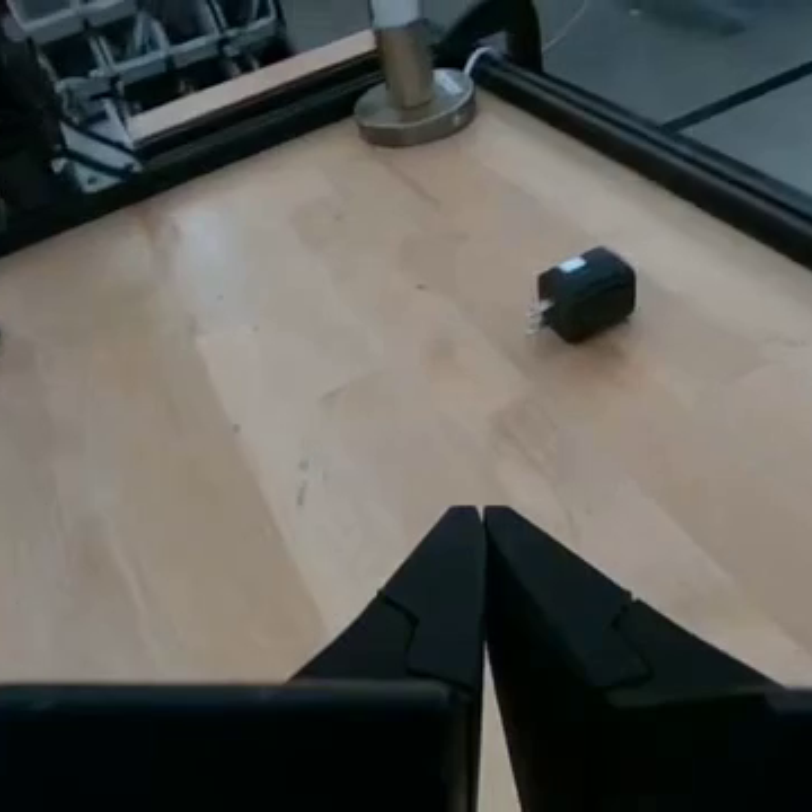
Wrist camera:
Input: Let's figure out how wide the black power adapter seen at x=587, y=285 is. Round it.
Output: roughly 4 cm
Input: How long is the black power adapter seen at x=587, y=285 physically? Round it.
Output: roughly 6 cm
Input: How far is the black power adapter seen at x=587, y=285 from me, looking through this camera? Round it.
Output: roughly 35 cm
